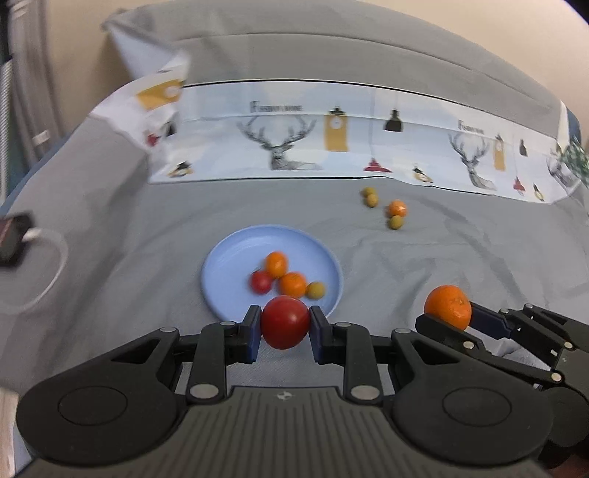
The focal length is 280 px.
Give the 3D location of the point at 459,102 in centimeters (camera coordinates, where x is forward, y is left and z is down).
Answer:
(61.2, -51.4, -42.8)

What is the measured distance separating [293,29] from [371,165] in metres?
0.398

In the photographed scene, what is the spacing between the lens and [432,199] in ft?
1.912

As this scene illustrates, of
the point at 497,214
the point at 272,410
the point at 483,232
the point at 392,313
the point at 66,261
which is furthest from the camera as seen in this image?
the point at 497,214

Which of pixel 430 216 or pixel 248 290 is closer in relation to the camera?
pixel 248 290

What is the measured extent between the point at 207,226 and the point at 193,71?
0.390 meters

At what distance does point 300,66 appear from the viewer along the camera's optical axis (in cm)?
55.3

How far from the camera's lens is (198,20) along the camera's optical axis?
45.2 centimetres

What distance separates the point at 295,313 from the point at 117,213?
381 millimetres

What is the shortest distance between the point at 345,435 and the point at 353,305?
1.149ft

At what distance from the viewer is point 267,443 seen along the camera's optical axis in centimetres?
4.4

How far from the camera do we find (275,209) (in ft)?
1.673

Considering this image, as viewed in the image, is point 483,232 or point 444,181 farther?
point 444,181

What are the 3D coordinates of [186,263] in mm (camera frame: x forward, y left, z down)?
(403, 155, 26)

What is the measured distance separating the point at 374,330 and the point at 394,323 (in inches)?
1.27

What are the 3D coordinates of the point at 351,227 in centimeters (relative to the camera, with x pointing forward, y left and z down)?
(49.8, -12.0, -3.5)

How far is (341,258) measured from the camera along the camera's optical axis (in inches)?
17.50

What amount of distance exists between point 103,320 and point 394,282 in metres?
0.438

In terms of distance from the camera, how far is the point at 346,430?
4.7 cm

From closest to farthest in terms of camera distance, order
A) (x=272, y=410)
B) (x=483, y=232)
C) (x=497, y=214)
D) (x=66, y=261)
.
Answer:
(x=272, y=410), (x=66, y=261), (x=483, y=232), (x=497, y=214)

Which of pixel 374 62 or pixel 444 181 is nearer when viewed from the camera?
pixel 374 62

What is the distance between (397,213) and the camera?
51.1cm

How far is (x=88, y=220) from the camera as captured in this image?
0.978 feet
